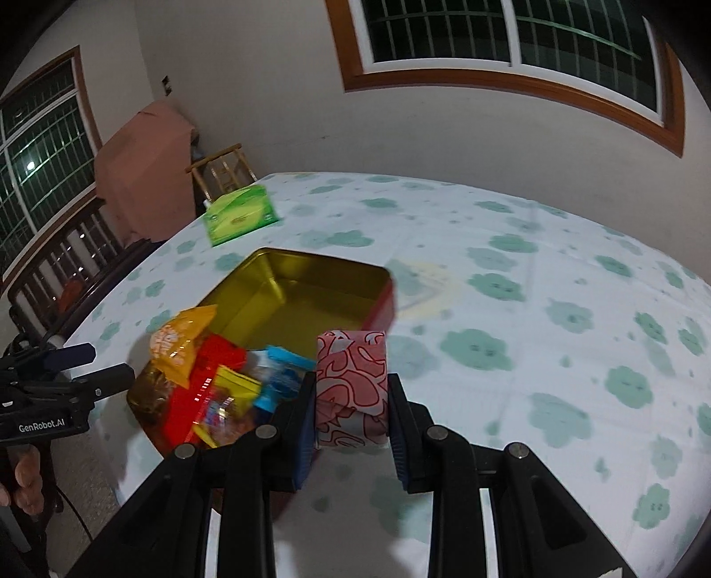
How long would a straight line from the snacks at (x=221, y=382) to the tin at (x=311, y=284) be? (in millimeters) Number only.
169

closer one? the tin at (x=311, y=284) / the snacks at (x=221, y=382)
snacks

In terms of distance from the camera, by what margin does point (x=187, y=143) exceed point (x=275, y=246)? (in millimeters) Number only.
1139

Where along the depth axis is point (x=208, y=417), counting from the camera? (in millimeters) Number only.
154

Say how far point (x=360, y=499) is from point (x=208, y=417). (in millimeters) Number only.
119

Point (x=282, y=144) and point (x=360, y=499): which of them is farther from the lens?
point (x=282, y=144)

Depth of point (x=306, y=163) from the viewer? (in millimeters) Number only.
1405

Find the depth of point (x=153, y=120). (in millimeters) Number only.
1339

